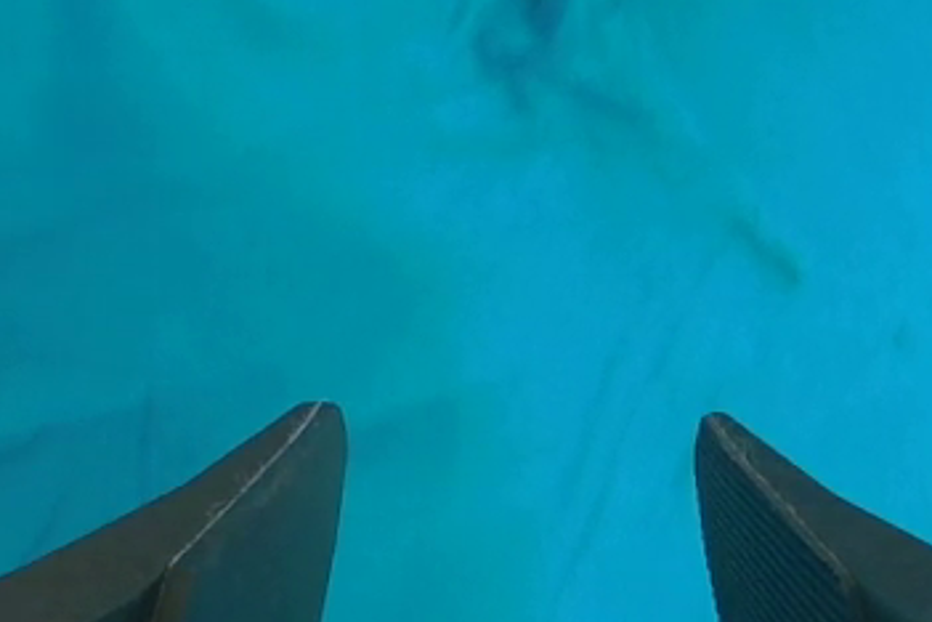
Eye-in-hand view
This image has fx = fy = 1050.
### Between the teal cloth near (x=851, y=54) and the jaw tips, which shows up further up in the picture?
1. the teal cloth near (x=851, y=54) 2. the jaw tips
1.

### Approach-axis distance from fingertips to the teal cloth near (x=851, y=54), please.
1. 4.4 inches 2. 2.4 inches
1.

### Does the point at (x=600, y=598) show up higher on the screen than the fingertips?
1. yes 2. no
2.

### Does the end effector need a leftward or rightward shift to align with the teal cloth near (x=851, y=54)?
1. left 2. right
2.

